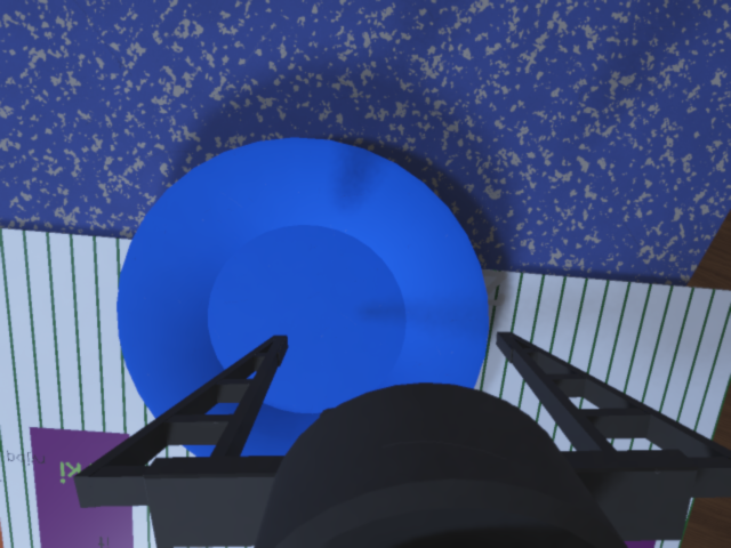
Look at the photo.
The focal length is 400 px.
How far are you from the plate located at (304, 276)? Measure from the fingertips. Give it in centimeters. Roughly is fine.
6
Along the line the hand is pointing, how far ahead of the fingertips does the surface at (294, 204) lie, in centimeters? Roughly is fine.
3
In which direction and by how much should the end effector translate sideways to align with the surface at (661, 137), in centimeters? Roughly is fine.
right: 13
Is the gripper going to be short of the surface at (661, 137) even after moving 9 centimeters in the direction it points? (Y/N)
N
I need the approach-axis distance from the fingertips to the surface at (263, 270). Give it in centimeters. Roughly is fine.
3
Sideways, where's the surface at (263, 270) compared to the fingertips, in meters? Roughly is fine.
left: 0.06
